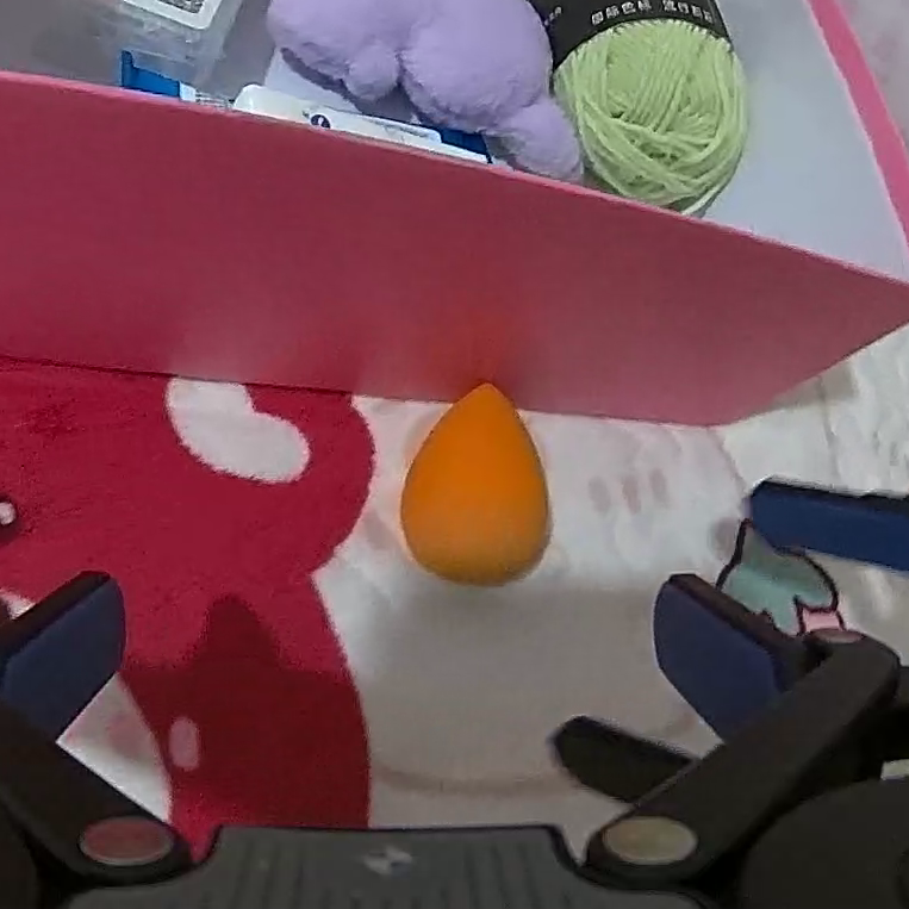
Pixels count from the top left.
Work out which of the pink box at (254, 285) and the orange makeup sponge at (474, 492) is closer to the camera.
The pink box, by the look of it.
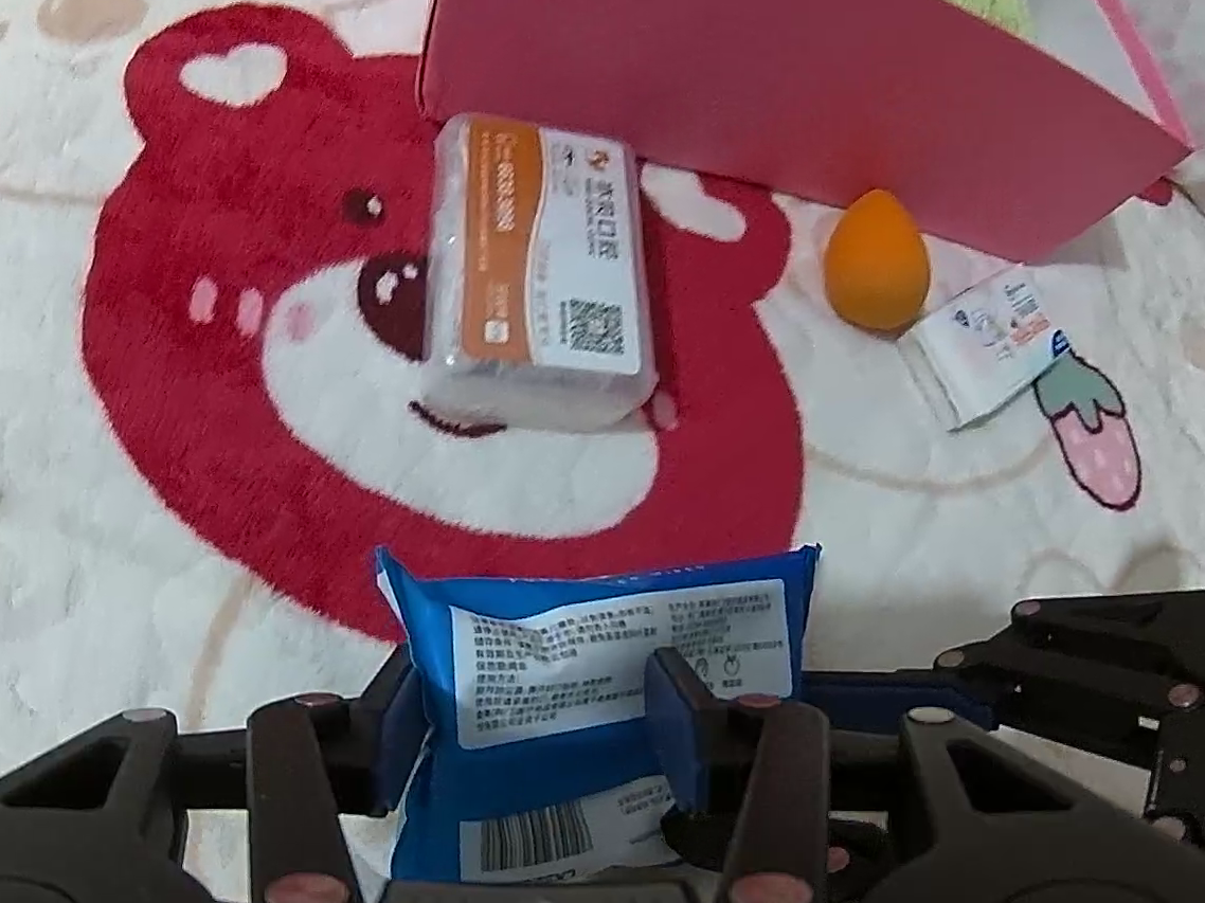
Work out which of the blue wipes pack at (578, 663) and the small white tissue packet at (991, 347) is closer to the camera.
The blue wipes pack, by the look of it.
